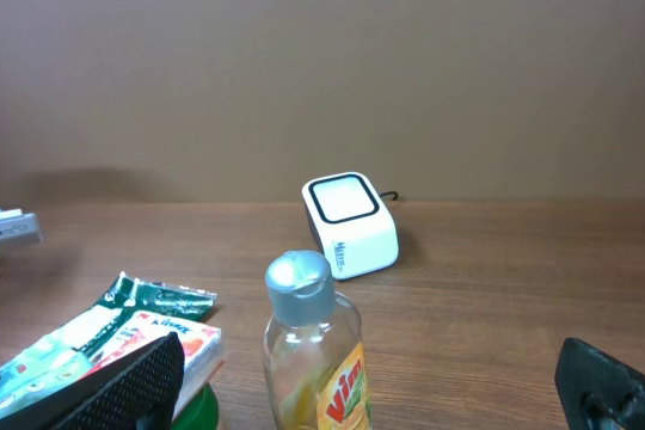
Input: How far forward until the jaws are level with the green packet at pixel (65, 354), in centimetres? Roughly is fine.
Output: Roughly 18 centimetres.
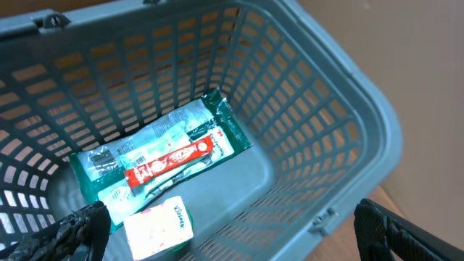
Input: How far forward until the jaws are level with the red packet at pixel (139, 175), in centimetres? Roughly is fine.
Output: Roughly 23 centimetres.
